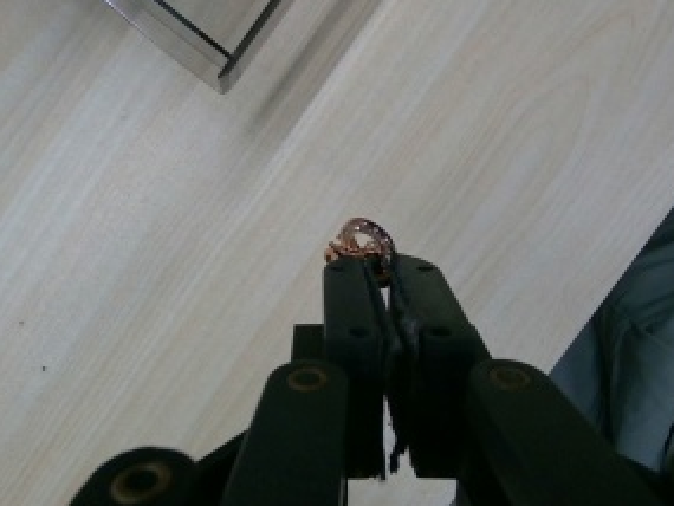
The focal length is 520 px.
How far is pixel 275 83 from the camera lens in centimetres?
19.2

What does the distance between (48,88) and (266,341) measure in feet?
0.403

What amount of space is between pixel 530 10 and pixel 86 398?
0.228m

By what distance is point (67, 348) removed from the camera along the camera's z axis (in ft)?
0.642

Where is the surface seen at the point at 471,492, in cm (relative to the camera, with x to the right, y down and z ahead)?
(1.9, 3.4, 7.1)

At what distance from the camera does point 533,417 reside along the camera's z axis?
63 millimetres

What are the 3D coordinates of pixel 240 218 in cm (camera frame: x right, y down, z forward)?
(-3.7, -1.3, 19.6)

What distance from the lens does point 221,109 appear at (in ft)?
0.629

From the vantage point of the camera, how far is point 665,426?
249 millimetres

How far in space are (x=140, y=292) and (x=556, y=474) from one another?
0.568 feet

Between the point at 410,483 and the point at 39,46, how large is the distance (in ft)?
0.729

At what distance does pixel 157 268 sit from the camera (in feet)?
0.642

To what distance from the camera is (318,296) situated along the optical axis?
0.662 ft

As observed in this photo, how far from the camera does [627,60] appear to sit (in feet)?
0.664

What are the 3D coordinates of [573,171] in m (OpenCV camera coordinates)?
(0.095, -0.033, 0.205)

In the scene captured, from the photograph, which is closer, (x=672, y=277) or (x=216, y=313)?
(x=216, y=313)

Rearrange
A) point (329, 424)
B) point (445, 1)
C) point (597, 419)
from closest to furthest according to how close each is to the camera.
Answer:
point (329, 424) < point (445, 1) < point (597, 419)

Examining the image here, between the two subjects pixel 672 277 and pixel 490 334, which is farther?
pixel 672 277

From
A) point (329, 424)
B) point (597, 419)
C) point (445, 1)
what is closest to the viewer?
point (329, 424)

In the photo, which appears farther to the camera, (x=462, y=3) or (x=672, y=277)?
(x=672, y=277)

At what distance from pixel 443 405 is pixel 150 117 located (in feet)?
0.520

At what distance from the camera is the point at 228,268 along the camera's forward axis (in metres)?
0.198
